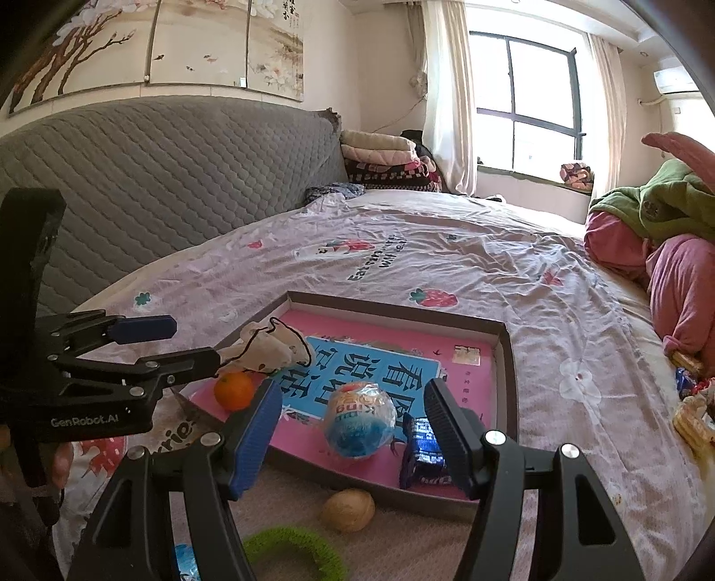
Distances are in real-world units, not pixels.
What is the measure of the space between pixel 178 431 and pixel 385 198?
4.363 feet

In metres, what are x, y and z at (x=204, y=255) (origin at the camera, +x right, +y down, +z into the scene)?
(-0.383, -0.146, 0.612)

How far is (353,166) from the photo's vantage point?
173.2cm

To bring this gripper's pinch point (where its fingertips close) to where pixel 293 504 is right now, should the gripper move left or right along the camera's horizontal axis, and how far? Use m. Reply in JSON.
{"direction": "left", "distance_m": 0.045}

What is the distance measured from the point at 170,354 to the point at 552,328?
1.443 ft

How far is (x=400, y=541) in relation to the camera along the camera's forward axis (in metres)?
0.13

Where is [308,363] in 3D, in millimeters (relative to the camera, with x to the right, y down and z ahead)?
(-50, 54, 287)

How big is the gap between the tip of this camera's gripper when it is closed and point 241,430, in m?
0.06

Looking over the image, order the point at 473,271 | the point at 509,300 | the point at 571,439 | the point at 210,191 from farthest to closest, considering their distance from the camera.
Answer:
the point at 210,191 > the point at 473,271 > the point at 509,300 > the point at 571,439

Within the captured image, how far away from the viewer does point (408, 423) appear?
0.20m

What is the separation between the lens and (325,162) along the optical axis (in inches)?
57.39

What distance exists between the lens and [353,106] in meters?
2.14

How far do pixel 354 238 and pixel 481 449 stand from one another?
0.64m

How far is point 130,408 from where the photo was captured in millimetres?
79

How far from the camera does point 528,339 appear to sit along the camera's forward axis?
12.38 inches

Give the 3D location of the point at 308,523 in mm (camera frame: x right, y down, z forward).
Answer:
(-32, 143, 144)

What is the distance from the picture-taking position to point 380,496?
148mm

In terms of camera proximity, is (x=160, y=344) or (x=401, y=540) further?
(x=160, y=344)

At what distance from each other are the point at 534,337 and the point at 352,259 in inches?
14.32

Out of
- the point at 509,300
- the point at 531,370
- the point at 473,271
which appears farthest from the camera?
the point at 473,271

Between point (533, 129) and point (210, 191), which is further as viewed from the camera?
point (533, 129)

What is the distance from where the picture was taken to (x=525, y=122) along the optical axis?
7.173ft

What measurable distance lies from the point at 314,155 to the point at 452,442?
160.1 cm

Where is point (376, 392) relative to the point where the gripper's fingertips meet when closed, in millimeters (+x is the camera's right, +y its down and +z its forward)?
(14, 22, 67)

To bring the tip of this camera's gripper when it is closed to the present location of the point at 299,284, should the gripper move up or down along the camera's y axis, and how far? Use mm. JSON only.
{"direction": "up", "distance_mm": 85}

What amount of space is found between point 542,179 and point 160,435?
10.152ft

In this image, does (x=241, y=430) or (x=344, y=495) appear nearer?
(x=241, y=430)
